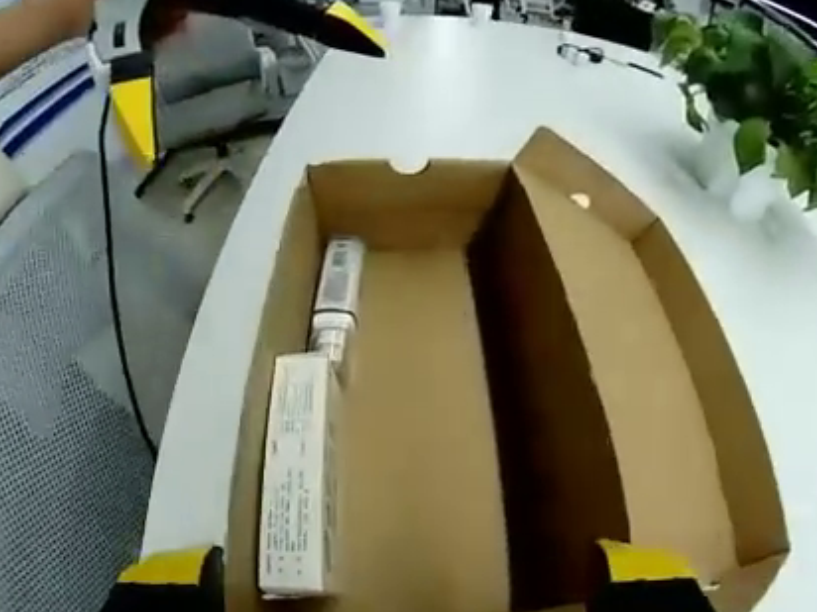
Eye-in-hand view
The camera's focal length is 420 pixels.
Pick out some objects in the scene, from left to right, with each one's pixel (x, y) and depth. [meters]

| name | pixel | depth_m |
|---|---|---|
| gray mesh chair | [219, 78] | 1.402 |
| cardboard box | [300, 494] | 0.171 |
| white bottle | [334, 325] | 0.266 |

